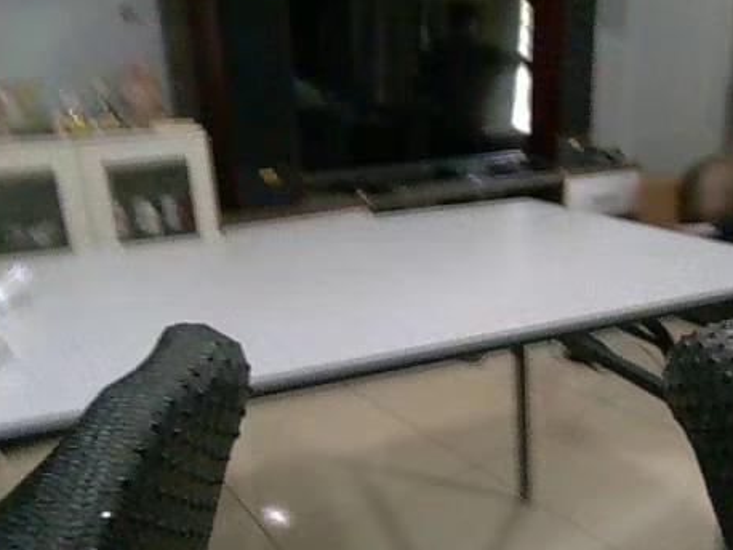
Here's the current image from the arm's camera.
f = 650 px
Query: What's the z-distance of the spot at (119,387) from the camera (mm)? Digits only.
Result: 77
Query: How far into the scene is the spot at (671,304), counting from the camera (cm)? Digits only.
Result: 70.7
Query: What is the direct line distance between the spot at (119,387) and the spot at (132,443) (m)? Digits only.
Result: 0.011
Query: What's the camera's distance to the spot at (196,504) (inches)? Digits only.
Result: 3.1
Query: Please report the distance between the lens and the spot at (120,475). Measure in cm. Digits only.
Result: 6.3
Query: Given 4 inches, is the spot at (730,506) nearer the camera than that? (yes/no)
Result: Yes.
